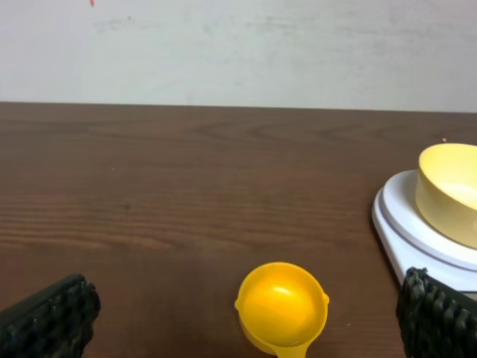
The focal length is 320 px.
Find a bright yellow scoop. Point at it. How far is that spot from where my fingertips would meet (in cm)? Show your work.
Where the fingertips would meet: at (246, 293), depth ≈ 9.5 cm
Bright yellow scoop: at (283, 299), depth ≈ 25.7 cm
Ahead = object depth - fingertip depth = 25.7 - 9.5 = 16.2 cm
Right of the fingertips ≈ 2.8 cm
Down from the fingertips ≈ 6.2 cm
Distance = √(ahead² + right² + down²) = √(16.2² + 2.8² + 6.2²) = 17.6 cm
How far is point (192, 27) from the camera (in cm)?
52.1
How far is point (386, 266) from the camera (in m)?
0.300
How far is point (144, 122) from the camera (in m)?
0.528
